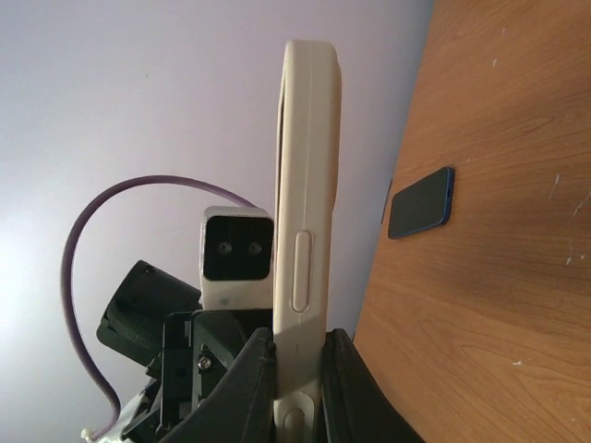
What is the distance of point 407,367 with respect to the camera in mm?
410

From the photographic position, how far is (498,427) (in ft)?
0.868

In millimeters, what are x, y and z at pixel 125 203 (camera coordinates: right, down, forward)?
(-297, -28, 628)

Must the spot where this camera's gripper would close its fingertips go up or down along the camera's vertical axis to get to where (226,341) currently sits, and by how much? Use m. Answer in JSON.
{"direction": "down", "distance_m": 0.028}

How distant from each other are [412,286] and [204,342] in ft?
1.059

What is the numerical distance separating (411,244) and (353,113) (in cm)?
30.1

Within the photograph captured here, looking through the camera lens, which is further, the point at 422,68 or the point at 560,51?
the point at 422,68

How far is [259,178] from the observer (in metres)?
0.654

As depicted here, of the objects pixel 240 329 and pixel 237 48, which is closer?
pixel 240 329

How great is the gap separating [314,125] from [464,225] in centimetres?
33.7

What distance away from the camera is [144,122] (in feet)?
2.059

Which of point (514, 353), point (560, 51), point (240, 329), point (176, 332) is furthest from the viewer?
point (560, 51)

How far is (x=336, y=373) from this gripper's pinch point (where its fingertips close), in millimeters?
29

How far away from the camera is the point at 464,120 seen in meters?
0.417

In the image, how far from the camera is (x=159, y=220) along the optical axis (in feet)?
2.089

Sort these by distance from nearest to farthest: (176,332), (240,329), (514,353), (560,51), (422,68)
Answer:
1. (240,329)
2. (176,332)
3. (514,353)
4. (560,51)
5. (422,68)

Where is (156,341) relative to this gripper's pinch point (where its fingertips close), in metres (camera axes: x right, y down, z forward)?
(-0.106, 0.060, 0.177)

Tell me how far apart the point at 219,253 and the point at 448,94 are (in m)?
0.402

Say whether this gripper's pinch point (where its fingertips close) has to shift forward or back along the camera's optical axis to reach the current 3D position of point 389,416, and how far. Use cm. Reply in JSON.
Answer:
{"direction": "back", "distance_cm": 4.1}

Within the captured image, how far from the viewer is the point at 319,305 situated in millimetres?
80

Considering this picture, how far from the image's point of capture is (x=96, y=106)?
0.616 m

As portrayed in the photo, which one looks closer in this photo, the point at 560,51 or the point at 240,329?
the point at 240,329

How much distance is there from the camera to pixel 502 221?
31.2cm

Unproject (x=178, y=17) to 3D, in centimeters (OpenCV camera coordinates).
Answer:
(-20.4, -35.4, 62.7)

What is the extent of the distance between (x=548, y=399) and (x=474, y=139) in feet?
0.846

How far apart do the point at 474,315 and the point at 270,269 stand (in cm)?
20.6

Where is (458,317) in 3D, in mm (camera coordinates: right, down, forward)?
(155, 93, 342)
